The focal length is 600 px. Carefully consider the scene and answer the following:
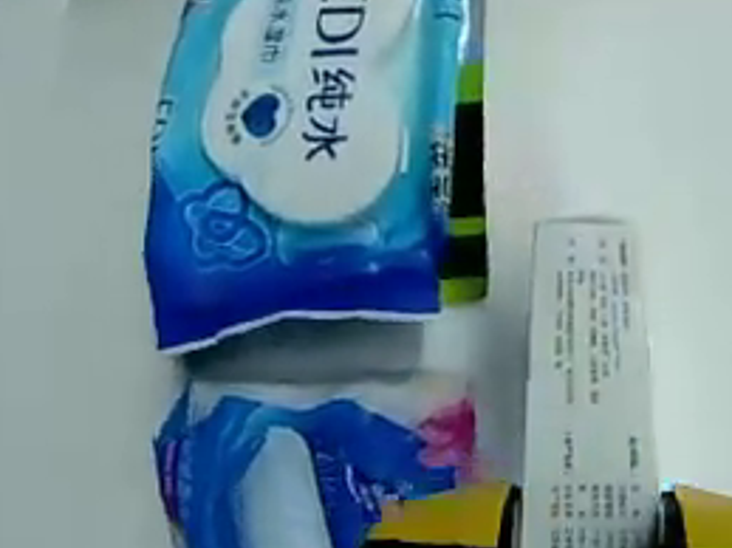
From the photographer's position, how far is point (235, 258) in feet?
0.621

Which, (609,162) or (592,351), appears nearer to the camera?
(592,351)

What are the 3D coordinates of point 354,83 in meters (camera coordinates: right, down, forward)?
(-0.006, -0.062, 0.194)

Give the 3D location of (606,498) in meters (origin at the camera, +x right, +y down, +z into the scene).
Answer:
(0.044, 0.045, 0.105)

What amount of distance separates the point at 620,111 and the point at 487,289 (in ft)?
0.296

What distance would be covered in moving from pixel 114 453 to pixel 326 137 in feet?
0.494

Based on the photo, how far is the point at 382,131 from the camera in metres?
0.188

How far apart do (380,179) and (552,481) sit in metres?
0.108

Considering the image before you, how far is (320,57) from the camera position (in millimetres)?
198

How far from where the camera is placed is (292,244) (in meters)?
0.187

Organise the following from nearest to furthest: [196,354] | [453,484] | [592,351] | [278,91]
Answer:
[592,351], [453,484], [278,91], [196,354]

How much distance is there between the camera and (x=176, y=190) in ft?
0.649

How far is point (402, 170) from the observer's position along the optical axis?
185mm

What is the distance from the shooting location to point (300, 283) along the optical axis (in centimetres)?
18.0

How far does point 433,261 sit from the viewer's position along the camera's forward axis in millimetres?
174

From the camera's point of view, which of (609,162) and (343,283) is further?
(609,162)

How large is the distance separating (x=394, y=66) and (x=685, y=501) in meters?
0.158

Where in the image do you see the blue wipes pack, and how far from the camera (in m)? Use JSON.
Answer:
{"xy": [303, 148], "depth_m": 0.192}
